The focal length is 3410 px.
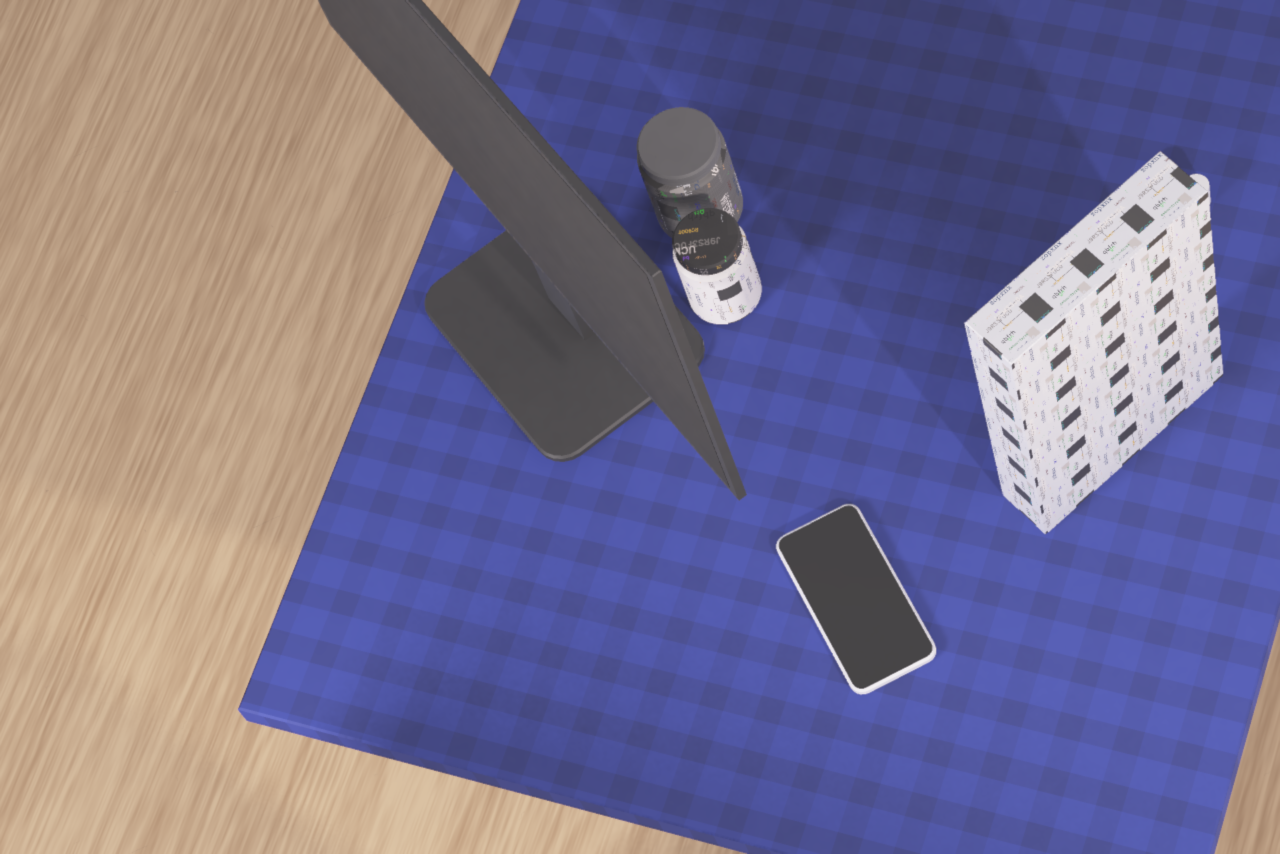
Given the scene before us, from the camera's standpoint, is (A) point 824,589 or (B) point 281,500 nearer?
(A) point 824,589

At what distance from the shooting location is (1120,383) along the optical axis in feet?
8.761

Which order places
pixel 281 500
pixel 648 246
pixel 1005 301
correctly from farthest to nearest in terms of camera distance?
pixel 281 500 → pixel 648 246 → pixel 1005 301

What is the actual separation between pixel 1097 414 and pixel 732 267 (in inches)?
13.69

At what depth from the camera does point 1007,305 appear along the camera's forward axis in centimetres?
252.7

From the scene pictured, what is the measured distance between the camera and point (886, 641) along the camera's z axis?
2752 millimetres

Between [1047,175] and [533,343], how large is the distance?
0.463 meters

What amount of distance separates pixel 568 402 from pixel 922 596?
1.164 feet

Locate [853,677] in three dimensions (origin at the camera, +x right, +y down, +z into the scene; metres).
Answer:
(0.172, 0.201, 2.744)

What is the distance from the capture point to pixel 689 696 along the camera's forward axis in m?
2.773

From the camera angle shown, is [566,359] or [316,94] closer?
[566,359]

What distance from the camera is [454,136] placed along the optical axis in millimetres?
2736

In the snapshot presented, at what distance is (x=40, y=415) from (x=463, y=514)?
111.6 centimetres

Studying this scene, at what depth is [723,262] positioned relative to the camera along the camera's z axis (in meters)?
2.828

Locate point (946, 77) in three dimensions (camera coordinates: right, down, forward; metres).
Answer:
(0.268, -0.305, 2.983)

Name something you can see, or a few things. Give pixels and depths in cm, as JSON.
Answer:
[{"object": "phone", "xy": [856, 599], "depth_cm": 277.3}, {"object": "jar", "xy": [686, 166], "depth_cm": 285.7}]

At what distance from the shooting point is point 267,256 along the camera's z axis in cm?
389.9

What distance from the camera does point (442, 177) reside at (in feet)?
12.799
